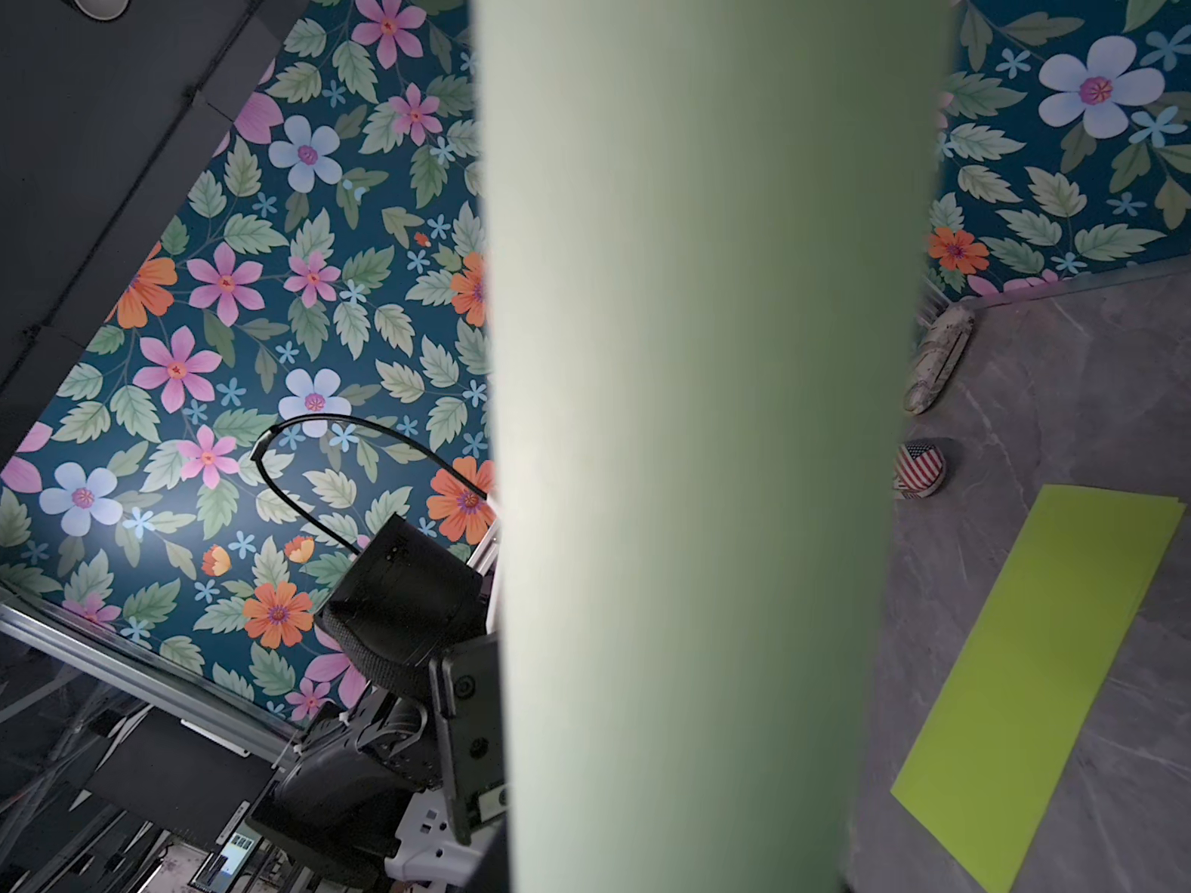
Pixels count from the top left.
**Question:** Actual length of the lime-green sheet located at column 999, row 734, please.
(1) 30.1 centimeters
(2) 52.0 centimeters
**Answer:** (1) 30.1 centimeters

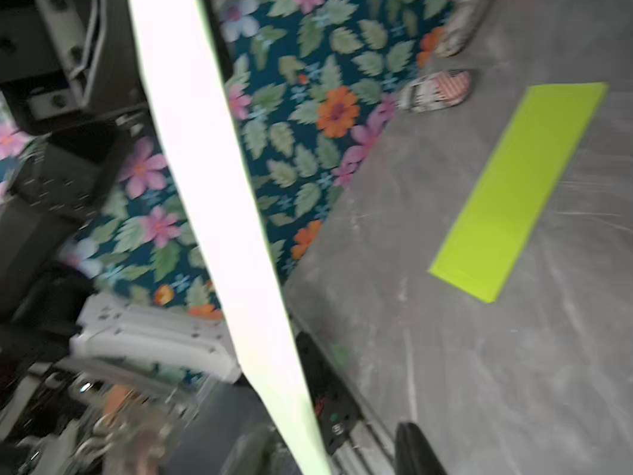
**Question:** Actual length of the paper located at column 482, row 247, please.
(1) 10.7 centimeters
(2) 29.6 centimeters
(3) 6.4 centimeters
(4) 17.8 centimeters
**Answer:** (2) 29.6 centimeters

